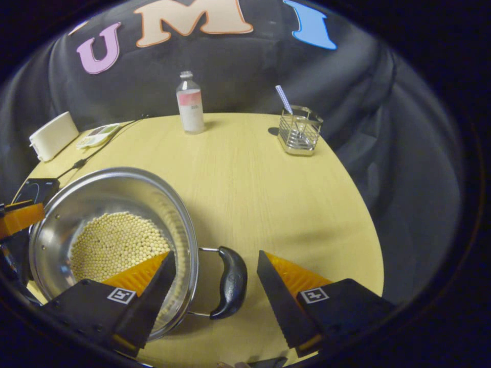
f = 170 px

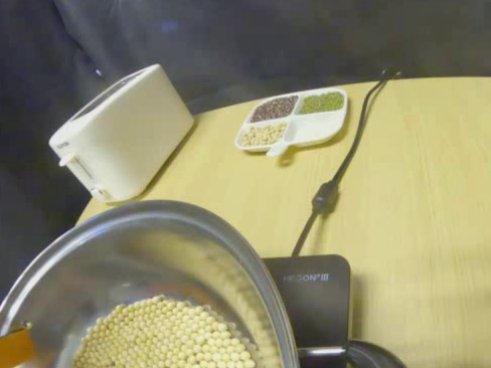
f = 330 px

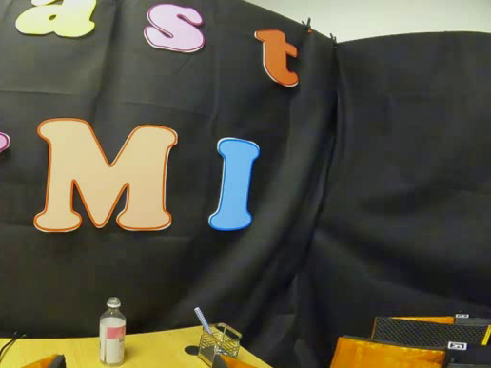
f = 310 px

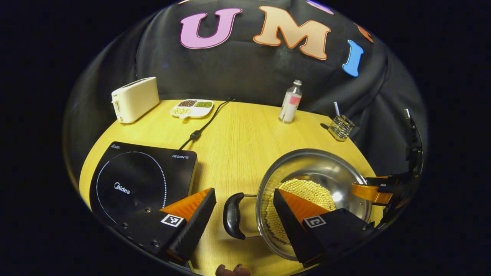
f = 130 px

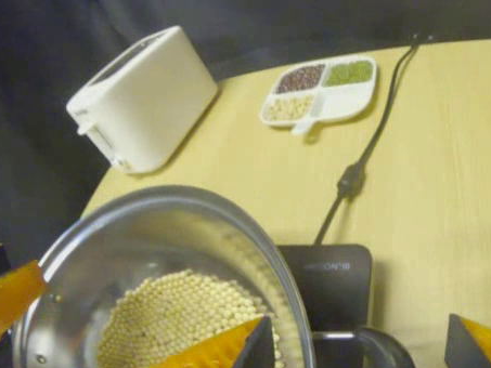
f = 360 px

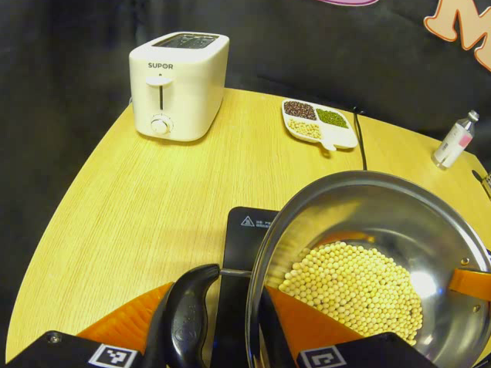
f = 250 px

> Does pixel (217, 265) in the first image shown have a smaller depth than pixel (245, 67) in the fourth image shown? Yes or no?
yes
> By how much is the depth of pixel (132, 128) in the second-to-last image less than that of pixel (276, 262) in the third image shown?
500 mm
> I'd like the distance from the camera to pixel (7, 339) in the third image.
473 mm
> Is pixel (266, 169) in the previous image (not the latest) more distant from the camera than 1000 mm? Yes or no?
no
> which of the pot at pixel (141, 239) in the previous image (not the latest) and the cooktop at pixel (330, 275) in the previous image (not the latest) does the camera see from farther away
the pot
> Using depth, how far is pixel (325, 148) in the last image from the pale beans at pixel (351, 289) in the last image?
291 mm
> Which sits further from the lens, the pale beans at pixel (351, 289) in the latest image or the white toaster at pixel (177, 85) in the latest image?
the white toaster
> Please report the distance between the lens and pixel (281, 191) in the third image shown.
903 mm
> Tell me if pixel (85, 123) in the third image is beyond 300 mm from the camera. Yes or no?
yes
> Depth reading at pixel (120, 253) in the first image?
158 mm
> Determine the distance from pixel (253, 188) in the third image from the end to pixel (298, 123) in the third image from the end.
352 mm
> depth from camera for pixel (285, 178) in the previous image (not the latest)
372 mm
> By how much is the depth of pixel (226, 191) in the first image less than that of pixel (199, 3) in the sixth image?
143 mm
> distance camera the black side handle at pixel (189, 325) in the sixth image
91 mm
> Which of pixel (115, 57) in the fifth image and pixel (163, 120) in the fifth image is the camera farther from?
pixel (115, 57) in the fifth image
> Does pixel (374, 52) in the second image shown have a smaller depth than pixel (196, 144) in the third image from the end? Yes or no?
no
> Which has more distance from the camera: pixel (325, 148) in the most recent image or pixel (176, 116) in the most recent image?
pixel (325, 148) in the most recent image
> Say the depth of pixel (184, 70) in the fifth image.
488 mm
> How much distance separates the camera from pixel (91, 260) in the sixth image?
220 mm
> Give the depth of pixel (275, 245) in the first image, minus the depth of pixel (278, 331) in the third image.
-750 mm
